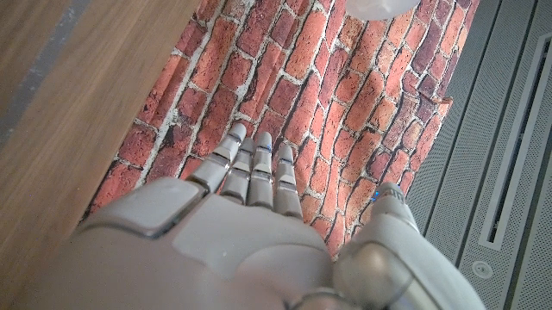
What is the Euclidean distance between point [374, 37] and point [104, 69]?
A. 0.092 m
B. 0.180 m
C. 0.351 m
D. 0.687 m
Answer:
D
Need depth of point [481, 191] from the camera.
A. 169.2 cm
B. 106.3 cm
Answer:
B
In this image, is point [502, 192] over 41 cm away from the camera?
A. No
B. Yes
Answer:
B
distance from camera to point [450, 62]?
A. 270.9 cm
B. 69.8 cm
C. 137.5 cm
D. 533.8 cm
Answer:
B
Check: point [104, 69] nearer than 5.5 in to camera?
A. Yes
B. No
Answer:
B
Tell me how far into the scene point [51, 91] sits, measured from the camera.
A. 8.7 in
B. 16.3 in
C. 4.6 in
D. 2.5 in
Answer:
A
